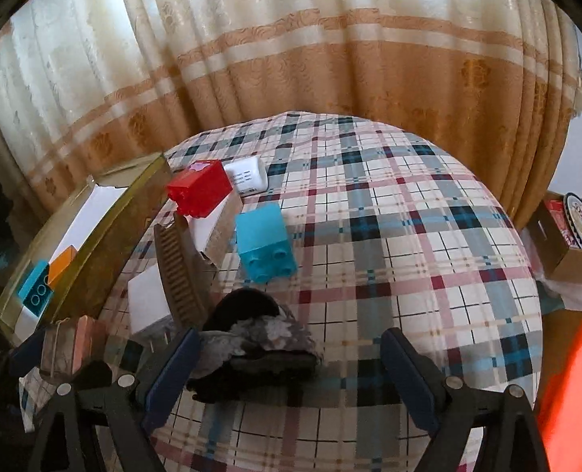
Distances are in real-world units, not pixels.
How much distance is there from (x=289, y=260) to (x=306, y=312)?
0.113 ft

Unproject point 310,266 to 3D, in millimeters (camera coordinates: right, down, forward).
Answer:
(13, 21, 164)

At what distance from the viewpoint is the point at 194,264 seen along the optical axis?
147 millimetres

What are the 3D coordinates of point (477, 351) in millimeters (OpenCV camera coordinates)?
(97, 56, 91)

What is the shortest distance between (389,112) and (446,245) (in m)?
0.381

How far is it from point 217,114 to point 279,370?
0.498 m

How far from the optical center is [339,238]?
17.6 centimetres

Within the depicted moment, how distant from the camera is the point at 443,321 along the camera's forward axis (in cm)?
11.0

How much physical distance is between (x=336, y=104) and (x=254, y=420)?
44.5cm

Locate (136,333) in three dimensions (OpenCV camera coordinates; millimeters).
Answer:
(-101, 61, 129)

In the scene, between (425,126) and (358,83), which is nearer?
(358,83)

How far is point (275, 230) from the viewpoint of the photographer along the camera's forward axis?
0.499 ft

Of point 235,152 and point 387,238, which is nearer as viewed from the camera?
point 387,238

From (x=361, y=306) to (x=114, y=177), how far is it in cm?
40.4

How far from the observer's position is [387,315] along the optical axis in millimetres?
124

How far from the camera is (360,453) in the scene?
0.245ft

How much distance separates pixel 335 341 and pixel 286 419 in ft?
0.163

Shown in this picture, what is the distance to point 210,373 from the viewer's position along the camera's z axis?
0.097 m

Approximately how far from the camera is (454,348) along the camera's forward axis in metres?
0.097

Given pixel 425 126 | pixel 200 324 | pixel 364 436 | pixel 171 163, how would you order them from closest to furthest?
pixel 364 436
pixel 200 324
pixel 171 163
pixel 425 126

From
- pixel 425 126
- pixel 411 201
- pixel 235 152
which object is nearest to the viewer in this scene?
pixel 411 201

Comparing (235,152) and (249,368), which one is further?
(235,152)

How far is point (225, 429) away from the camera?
97 mm
